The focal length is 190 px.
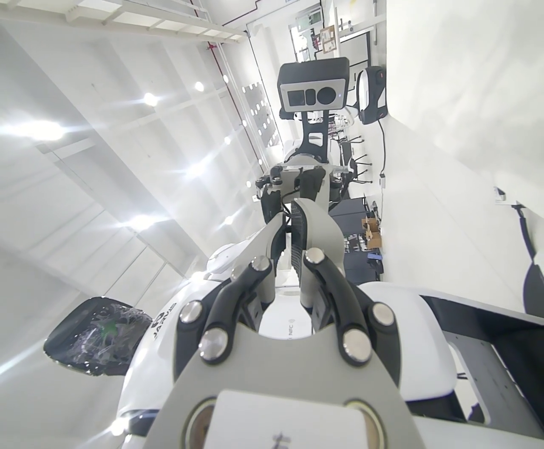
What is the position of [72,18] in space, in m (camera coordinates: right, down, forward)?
(-3.685, -3.263, 3.152)

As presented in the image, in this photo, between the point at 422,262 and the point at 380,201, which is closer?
the point at 422,262

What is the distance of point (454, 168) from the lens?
143.7 centimetres

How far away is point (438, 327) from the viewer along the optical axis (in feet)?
0.971

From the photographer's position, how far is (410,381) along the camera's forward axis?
0.851 feet

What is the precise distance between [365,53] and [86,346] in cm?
420.9

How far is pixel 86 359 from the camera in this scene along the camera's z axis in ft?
1.483

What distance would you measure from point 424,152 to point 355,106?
1.539 metres

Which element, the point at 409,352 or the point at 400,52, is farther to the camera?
the point at 400,52

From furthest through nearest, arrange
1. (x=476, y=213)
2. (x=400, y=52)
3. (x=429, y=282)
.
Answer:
(x=429, y=282)
(x=476, y=213)
(x=400, y=52)

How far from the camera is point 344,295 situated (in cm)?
7.4

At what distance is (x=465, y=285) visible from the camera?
1.527 meters

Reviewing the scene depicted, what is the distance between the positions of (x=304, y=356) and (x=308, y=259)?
3.7 centimetres

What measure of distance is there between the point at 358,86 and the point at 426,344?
326.9cm

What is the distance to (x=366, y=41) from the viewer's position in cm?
295.7

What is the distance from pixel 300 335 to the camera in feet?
1.099

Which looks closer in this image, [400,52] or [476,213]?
[400,52]

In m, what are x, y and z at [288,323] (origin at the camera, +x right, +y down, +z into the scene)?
(0.000, 0.217, 0.360)

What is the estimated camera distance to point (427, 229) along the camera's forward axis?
204.2 centimetres

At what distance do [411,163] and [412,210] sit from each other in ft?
1.911

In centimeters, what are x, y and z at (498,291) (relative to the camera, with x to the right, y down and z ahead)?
(131.5, 51.1, 118.1)

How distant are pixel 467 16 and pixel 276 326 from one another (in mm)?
524

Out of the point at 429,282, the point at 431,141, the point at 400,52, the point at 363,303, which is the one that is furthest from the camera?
the point at 429,282
